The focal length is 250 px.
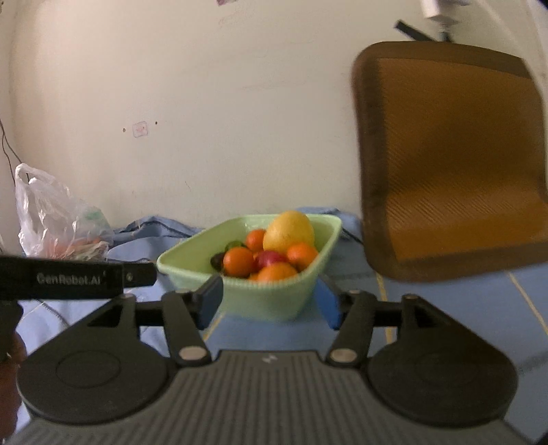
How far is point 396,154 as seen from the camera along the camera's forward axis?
0.300 meters

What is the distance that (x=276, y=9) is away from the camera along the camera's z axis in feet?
0.892

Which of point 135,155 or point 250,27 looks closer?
point 250,27

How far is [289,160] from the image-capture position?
1.187 ft

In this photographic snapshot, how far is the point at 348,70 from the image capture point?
0.290 meters

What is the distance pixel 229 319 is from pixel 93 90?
0.497 meters

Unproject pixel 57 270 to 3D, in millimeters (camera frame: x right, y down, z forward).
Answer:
(-100, 24, 88)

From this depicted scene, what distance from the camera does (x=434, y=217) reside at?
11.98 inches

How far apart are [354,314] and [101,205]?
561mm

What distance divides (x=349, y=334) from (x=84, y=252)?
1.606 feet

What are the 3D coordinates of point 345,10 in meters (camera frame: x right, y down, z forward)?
(0.107, -0.293, 0.253)

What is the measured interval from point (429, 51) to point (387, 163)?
174 mm

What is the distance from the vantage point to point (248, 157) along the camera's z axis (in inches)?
14.68

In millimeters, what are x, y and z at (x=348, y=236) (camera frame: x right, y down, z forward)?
(115, 23, 350)

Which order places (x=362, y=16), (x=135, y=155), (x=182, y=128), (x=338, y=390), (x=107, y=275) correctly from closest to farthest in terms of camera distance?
(x=338, y=390) → (x=107, y=275) → (x=362, y=16) → (x=182, y=128) → (x=135, y=155)

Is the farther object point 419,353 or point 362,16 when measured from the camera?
point 362,16

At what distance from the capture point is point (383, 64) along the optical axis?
9.94 inches

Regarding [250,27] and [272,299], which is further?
[250,27]

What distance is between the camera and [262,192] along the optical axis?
391 millimetres

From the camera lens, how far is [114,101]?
14.85 inches

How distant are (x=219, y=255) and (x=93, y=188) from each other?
1.204 feet

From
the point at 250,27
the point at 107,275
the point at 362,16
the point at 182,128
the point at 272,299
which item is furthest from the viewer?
the point at 182,128
